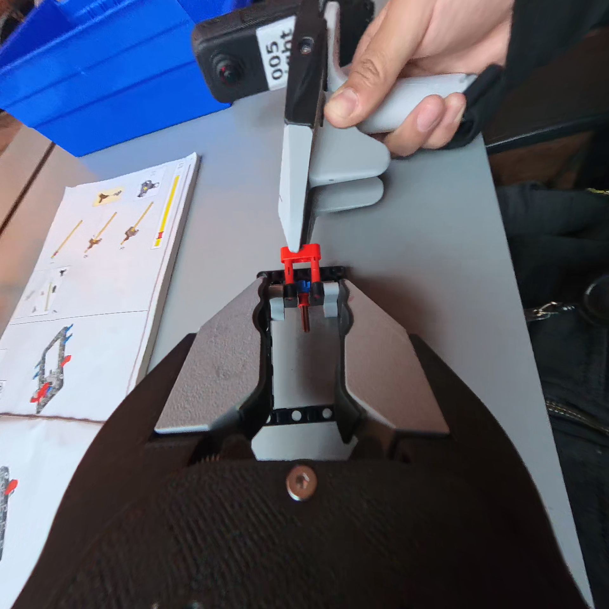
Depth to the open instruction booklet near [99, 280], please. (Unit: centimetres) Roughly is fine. 25 cm
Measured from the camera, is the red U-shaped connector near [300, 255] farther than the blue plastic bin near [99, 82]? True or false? false
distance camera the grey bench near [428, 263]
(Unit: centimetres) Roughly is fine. 16 cm
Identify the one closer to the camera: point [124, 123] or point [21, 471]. point [21, 471]
